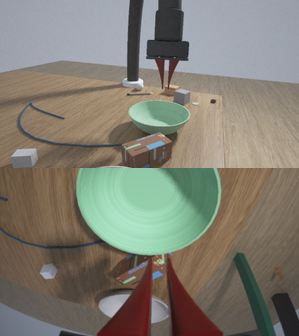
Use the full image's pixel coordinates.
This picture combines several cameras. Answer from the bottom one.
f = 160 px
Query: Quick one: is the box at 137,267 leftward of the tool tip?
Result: yes
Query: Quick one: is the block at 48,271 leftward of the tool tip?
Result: yes
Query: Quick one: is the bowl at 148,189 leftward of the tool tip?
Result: yes
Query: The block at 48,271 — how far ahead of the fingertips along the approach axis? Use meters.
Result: 0.113 m
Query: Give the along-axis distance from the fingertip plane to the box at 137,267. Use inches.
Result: 3.4 in
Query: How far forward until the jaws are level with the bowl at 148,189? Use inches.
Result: 4.0 in
